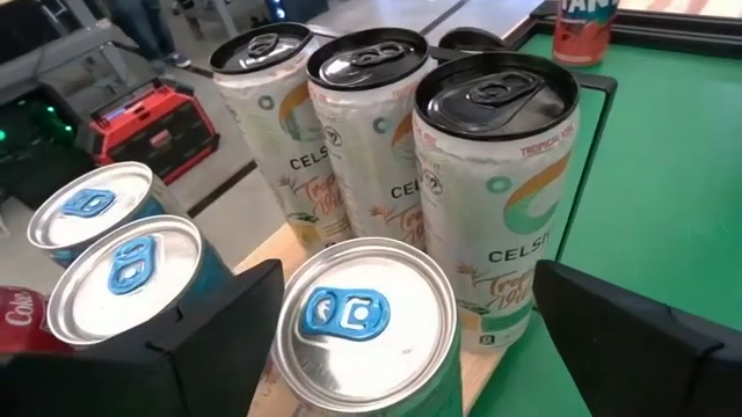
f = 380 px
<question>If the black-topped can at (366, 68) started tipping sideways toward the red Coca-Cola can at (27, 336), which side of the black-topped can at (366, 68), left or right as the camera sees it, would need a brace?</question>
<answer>left</answer>
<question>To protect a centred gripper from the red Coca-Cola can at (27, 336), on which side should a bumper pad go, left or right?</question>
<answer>left</answer>
